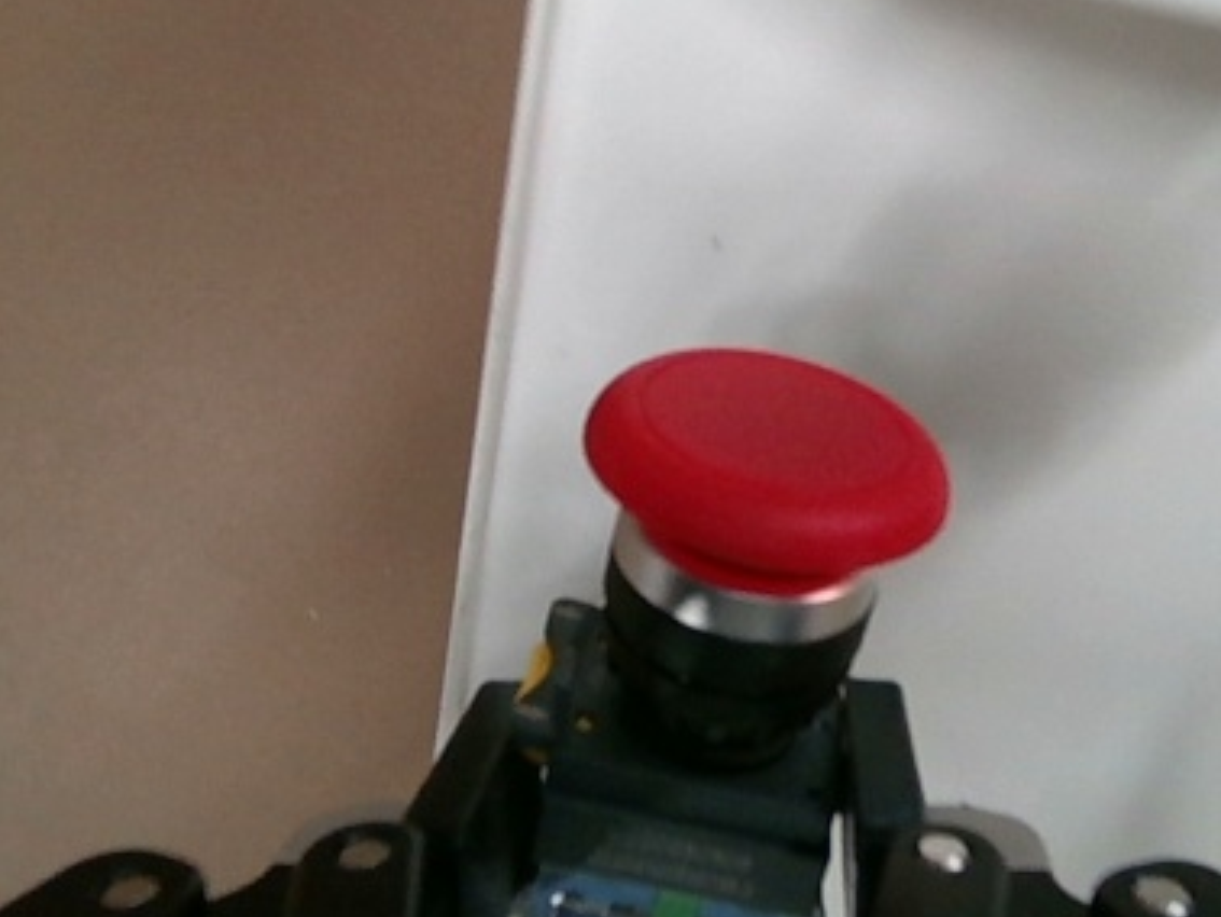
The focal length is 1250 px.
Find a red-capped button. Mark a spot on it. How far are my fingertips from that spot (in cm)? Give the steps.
Where the fingertips would meet: pixel (694, 756), depth ≈ 16.4 cm
Red-capped button: pixel (763, 466), depth ≈ 12.5 cm
Forward = object depth - fingertip depth = 12.5 - 16.4 = -3.9 cm
Right of the fingertips ≈ 0.9 cm
Down from the fingertips ≈ -4.3 cm
Distance = √(forward² + right² + down²) = √((-3.9)² + 0.9² + (-4.3)²) = 5.9 cm
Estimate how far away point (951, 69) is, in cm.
18.9
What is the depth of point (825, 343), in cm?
20.9
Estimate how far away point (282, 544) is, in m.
0.391
